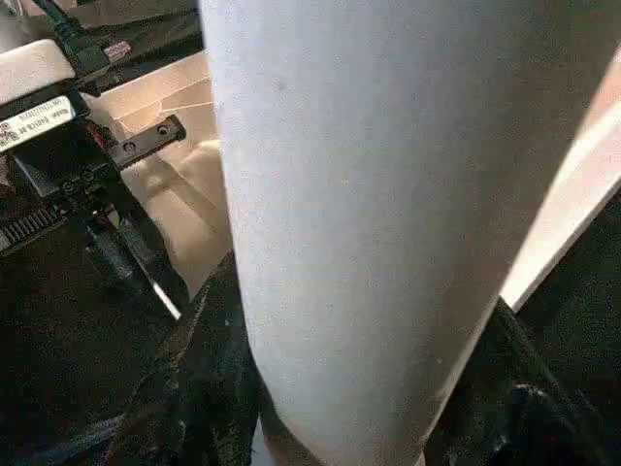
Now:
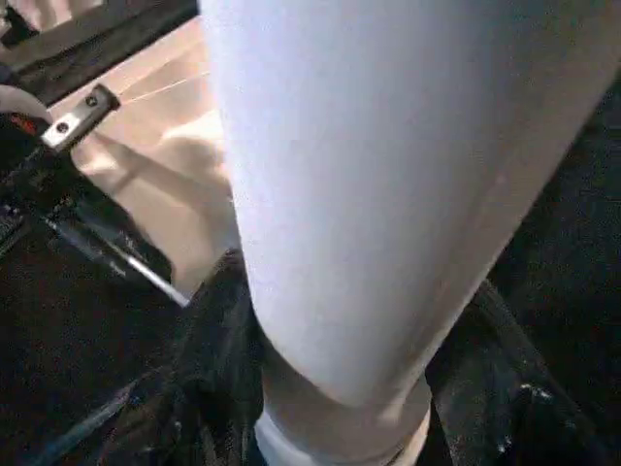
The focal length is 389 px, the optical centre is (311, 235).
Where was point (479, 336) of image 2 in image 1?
on the gripper
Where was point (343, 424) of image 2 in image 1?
out of view
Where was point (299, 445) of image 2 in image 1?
out of view
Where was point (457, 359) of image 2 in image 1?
on the gripper
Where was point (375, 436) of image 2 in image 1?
out of view
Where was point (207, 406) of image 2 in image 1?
on the gripper
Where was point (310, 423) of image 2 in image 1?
out of view
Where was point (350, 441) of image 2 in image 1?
out of view
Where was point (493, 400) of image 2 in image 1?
on the gripper
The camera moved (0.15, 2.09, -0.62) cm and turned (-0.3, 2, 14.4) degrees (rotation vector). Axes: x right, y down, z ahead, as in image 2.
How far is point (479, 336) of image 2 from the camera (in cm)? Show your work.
In image 1: it moves with the camera, so can't triangulate
Depth ≈ 7.5 cm
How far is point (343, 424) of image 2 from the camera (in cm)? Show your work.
In image 1: out of view, so can't triangulate
Depth ≈ 9.1 cm
